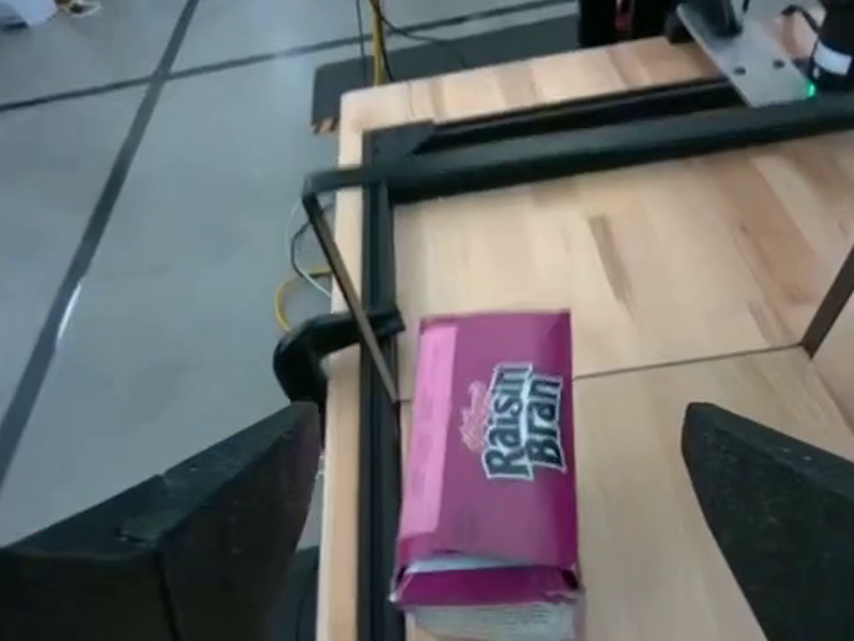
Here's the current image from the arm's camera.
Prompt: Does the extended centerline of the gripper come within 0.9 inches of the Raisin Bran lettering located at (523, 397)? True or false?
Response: true

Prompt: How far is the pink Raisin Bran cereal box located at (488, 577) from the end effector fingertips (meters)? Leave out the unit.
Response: 0.032

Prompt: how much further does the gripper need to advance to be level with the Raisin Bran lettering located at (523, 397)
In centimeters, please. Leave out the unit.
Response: 2.5

